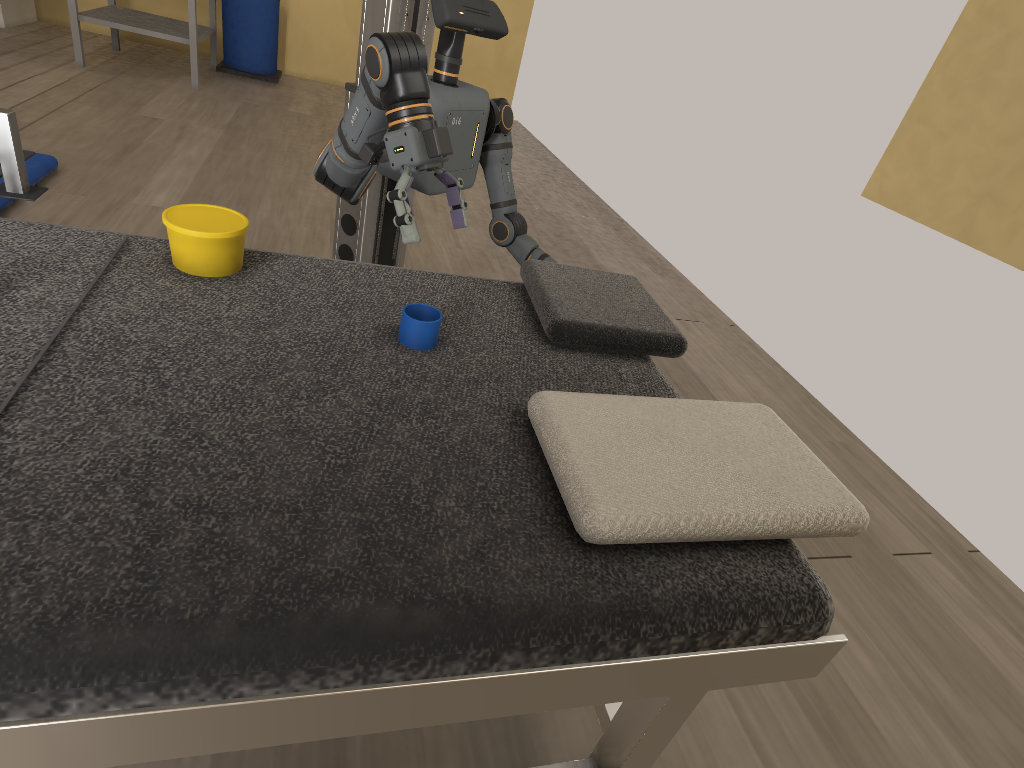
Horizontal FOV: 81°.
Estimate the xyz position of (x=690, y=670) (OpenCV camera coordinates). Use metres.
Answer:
(0.197, 0.316, 0.655)

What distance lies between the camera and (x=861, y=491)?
2237 mm

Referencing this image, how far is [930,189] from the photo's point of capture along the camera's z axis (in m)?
8.229

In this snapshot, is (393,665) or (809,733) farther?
(809,733)

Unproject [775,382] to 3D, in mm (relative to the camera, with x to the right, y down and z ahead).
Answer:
(1267, -7, 2855)

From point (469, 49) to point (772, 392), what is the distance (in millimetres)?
5643

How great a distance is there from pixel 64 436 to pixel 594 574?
0.574 meters

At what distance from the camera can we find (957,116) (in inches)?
312.57

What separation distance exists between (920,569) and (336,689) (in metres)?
2.077

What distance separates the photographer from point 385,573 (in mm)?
573

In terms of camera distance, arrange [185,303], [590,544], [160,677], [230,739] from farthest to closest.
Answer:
[185,303] > [590,544] > [230,739] > [160,677]

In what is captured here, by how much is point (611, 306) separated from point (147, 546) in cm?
84.1

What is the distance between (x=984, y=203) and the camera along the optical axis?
7.549 meters

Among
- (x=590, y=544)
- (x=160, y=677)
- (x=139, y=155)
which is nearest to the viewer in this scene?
(x=160, y=677)

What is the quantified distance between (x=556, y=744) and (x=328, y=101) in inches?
235.61

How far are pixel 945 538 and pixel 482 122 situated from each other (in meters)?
2.111

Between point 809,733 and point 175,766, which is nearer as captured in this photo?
point 175,766

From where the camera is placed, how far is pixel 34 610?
46.7 cm

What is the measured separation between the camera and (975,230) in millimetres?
7632

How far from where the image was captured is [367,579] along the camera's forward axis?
56.2 cm

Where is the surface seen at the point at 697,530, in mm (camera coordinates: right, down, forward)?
(213, 168, 682)

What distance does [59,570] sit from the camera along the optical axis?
0.499 meters

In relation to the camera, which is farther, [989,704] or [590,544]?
[989,704]
